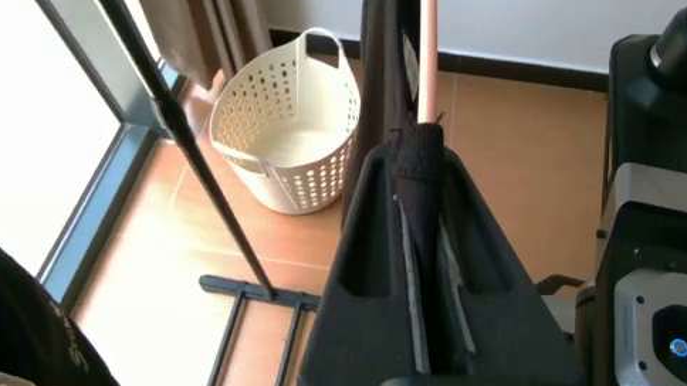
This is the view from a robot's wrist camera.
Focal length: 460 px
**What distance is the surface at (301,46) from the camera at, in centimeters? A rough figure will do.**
around 129 cm

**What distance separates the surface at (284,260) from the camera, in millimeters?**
around 1334 mm

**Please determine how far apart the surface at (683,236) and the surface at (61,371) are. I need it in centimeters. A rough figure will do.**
around 65 cm

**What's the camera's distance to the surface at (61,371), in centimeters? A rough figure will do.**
around 48 cm

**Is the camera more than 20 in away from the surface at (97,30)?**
yes

